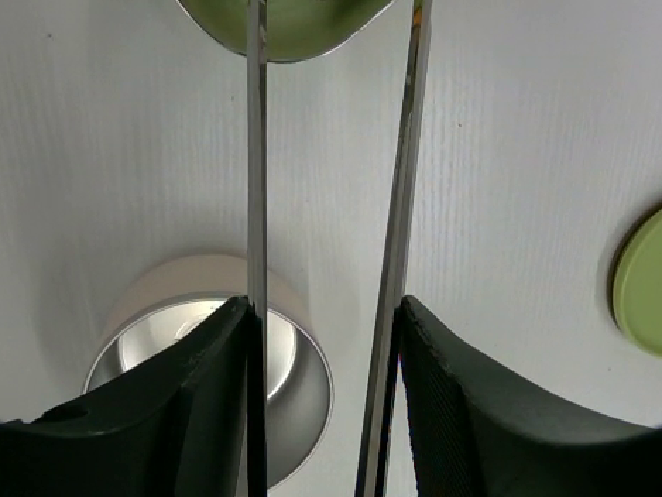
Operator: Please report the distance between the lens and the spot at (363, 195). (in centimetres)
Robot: around 30.4 cm
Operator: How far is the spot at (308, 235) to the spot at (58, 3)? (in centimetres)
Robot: around 16.4 cm
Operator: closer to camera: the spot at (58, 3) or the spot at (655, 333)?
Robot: the spot at (58, 3)
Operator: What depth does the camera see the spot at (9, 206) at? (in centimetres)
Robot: around 26.7 cm
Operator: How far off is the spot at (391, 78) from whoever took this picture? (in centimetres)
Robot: around 28.6 cm
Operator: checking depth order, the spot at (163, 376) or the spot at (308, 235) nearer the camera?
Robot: the spot at (163, 376)
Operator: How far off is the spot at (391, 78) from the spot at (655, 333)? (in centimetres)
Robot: around 25.1 cm
